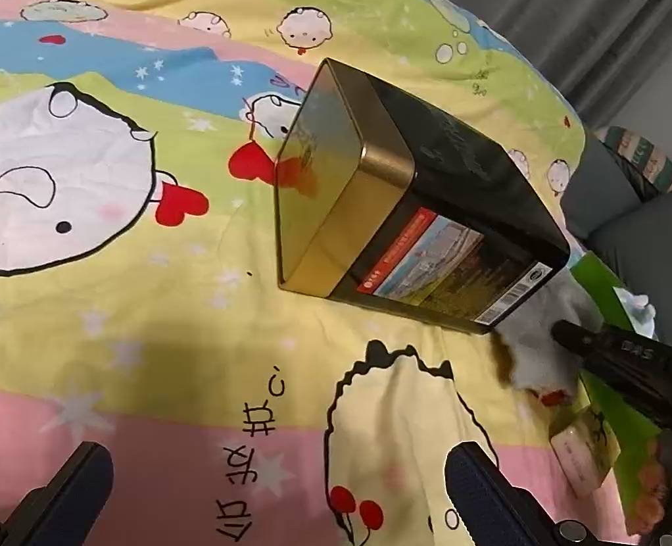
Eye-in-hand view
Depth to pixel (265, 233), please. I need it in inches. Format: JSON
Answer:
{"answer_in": 9.0}
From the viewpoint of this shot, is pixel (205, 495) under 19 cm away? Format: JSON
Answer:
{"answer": true}
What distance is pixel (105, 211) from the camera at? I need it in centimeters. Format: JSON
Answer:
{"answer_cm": 18.3}
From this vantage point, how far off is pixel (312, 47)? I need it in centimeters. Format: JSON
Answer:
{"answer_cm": 51.1}
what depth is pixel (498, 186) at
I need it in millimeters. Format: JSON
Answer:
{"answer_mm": 201}
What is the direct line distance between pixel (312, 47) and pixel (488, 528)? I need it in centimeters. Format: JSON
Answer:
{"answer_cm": 57.9}
